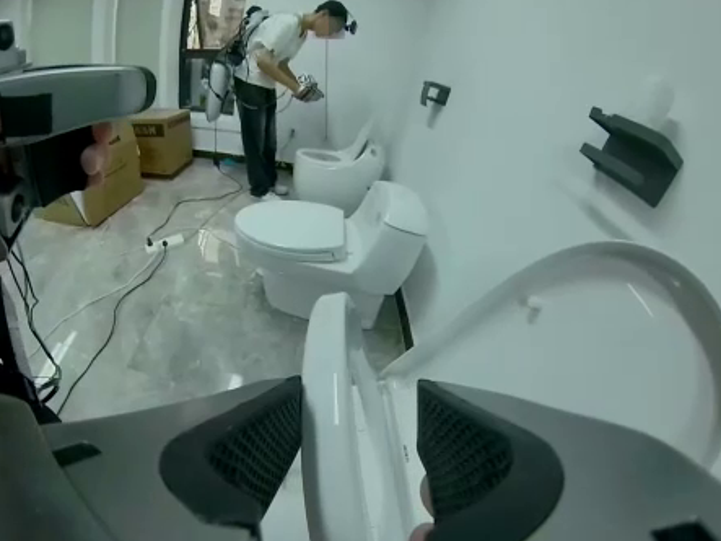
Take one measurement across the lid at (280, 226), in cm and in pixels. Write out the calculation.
True span ≈ 41.3 cm
Opposite edges: (236, 226), (344, 226)
Apparent span = 344 − 236 = 108 px
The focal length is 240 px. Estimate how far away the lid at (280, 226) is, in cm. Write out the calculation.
Depth = focal length × true span / apparent span = 240 × 41.3 / 108 = 91.8 cm
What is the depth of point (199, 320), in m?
0.96
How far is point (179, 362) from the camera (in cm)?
79.6
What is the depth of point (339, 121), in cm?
201.4
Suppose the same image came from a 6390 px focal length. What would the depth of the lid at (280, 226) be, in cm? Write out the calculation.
Depth = focal length × true span / apparent span = 6390 × 41.3 / 108 = 2443.6 cm
